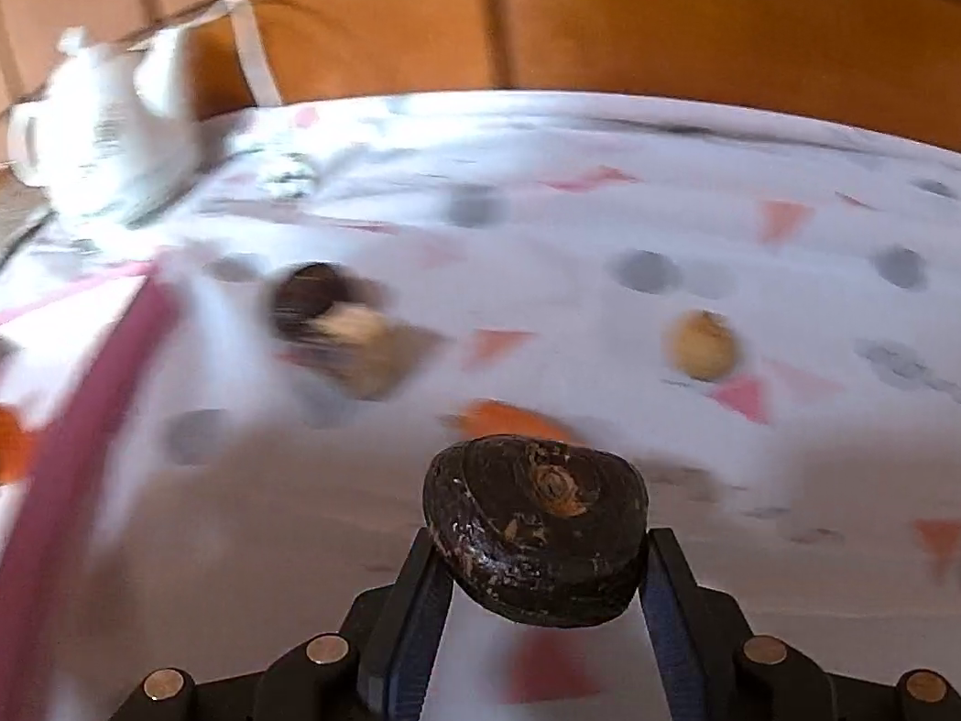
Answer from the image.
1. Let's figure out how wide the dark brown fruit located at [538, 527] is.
approx. 44 mm
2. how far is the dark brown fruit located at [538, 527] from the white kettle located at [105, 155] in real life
approx. 464 mm
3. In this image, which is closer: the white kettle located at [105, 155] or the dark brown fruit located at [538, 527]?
the dark brown fruit
